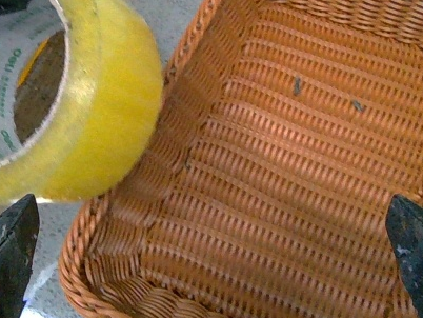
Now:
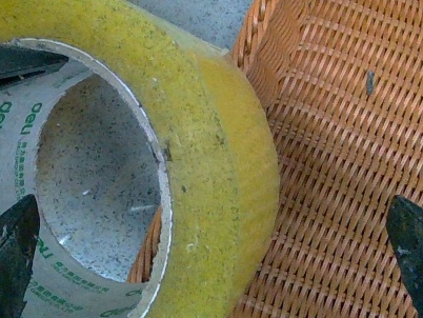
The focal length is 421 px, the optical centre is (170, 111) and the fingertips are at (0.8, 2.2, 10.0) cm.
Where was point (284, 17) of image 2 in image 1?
[223, 31]
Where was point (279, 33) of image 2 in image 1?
[220, 43]
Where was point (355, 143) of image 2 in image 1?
[283, 132]
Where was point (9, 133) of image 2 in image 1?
out of view
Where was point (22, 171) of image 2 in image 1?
[3, 97]
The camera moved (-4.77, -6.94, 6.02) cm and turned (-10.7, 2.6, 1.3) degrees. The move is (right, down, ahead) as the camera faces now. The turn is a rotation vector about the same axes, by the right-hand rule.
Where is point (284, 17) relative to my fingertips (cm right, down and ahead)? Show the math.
Same point in image 1: (223, 31)
Lens distortion: small
With the camera's turn undone = (223, 31) rotated by (10.7, -2.6, -1.3) degrees = (203, -55)
Disparity in x = 203 - 284 = -81 px
Pixels from centre = 203 - 170 = 33 px
Depth = (focal length * move right - pixels from centre * move ahead) / disparity = (421 * (-4.77) - 33 * 6.02) / (-81) = (-2008.17 - 198.66) / (-81) = -2206.83 / (-81) = 27.2 cm
Right of the camera = (x - centre x) * depth / focal length = (284 - 170) * 27.2 / 421 = 7.4 cm
Down from the camera = (y - centre y) * depth / focal length = (17 - 111) * 27.2 / 421 = -6.1 cm
Offset = (right, down, depth) - fingertips = (7.4, -6.1, 27.2) - (0.8, 2.2, 10.0) = (6.6, -8.3, 17.2) cm
Would closing now pinch that exact spot? no
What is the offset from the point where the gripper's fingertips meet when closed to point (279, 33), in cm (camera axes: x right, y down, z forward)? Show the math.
Same point in image 1: (220, 43)
Lens distortion: small
With the camera's turn undone = (220, 43) rotated by (10.7, -2.6, -1.3) degrees = (200, -42)
Disparity in x = 200 - 279 = -79 px
Pixels from centre = 200 - 170 = 30 px
Depth = (focal length * move right - pixels from centre * move ahead) / disparity = (421 * (-4.77) - 30 * 6.02) / (-79) = (-2008.17 - 180.6) / (-79) = -2188.77 / (-79) = 27.7 cm
Right of the camera = (x - centre x) * depth / focal length = (279 - 170) * 27.7 / 421 = 7.2 cm
Down from the camera = (y - centre y) * depth / focal length = (33 - 111) * 27.7 / 421 = -5.1 cm
Offset = (right, down, depth) - fingertips = (7.2, -5.1, 27.7) - (0.8, 2.2, 10.0) = (6.4, -7.3, 17.7) cm
Would closing now pinch that exact spot? no
